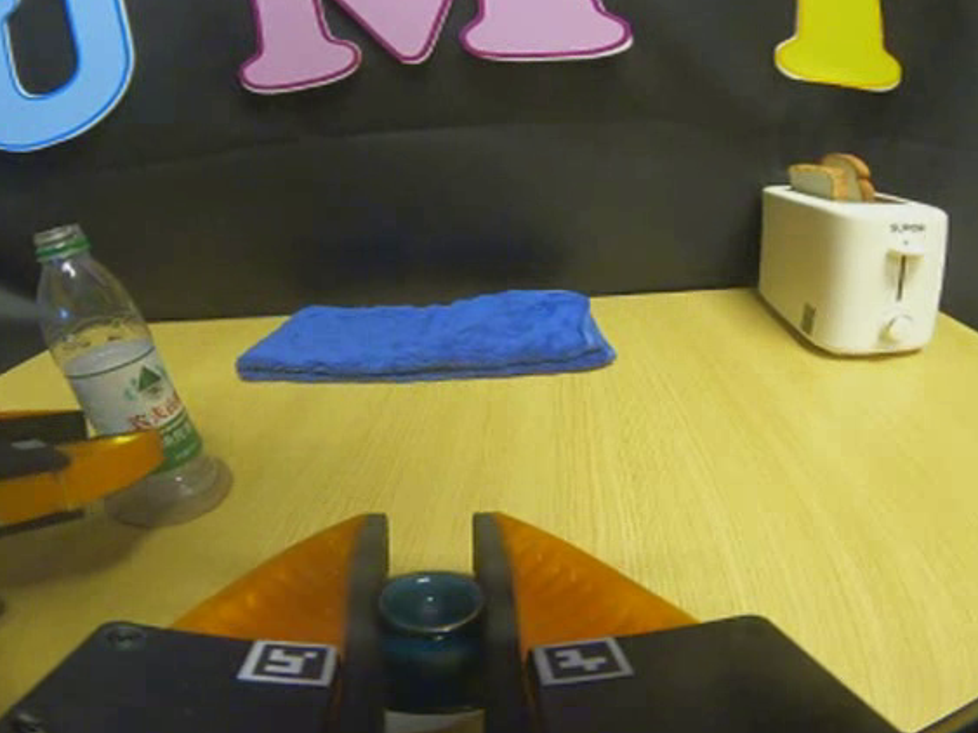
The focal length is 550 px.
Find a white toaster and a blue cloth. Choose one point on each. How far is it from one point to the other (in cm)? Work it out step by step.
White toaster: pixel (852, 249), depth ≈ 35.1 cm
Blue cloth: pixel (520, 332), depth ≈ 53.2 cm
Difference across the image ≈ 26.8 cm
Depth difference = 53.2 − 35.1 = 18.1 cm
Distance = √(difference across the image² + depth difference²) = √(26.8² + 18.1²) = 32.3 cm
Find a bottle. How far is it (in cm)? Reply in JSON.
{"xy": [112, 367], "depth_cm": 29.1}
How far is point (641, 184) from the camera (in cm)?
56.1
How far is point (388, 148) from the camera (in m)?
0.568
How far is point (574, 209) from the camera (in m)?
0.587
